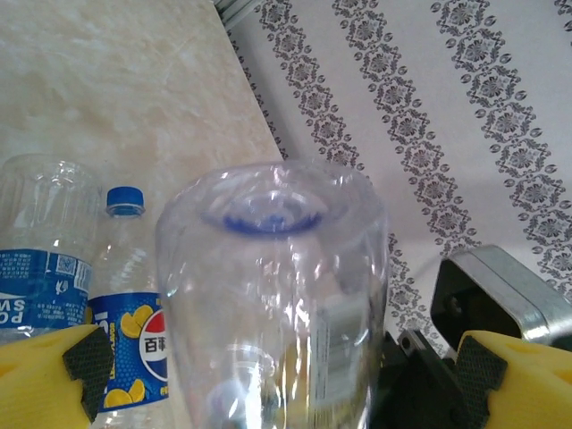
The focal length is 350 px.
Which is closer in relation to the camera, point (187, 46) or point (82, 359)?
point (82, 359)

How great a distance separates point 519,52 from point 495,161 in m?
0.16

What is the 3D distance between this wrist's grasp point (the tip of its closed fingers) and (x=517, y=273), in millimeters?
96

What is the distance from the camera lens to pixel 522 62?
504mm

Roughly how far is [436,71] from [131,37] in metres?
0.45

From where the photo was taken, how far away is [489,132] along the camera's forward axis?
21.50 inches

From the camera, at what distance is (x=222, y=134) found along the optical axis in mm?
515

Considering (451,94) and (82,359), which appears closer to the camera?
(82,359)

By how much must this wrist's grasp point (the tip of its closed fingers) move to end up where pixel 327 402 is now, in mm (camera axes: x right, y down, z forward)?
(22, 55, 75)

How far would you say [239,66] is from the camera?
62.5 centimetres

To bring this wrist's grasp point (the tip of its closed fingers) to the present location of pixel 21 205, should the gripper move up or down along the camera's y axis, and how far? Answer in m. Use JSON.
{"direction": "up", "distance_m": 0.042}

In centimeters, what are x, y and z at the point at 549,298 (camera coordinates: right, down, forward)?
(9.3, 2.8, 11.9)

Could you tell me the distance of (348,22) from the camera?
0.60 metres

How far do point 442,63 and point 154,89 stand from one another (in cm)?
43.8

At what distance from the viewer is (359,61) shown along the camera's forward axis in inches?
23.97

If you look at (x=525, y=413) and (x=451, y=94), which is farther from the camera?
(x=451, y=94)

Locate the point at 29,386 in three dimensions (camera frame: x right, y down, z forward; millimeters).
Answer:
(-48, 32, 66)

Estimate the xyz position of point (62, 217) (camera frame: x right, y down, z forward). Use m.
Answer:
(-0.152, 0.000, 0.243)

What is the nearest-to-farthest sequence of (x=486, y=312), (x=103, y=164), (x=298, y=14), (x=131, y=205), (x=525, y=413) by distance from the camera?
(x=525, y=413) < (x=486, y=312) < (x=131, y=205) < (x=103, y=164) < (x=298, y=14)

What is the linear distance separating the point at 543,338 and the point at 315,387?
0.10 m

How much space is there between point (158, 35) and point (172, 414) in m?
0.46

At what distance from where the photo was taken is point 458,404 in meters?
0.15

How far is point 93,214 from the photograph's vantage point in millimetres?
282

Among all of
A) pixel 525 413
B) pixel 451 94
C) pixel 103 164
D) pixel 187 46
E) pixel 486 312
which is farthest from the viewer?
pixel 451 94

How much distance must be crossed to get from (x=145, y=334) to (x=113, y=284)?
0.05m

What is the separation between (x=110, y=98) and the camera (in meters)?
0.37

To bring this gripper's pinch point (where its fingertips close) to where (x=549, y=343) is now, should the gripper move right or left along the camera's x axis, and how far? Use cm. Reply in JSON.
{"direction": "right", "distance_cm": 8.5}
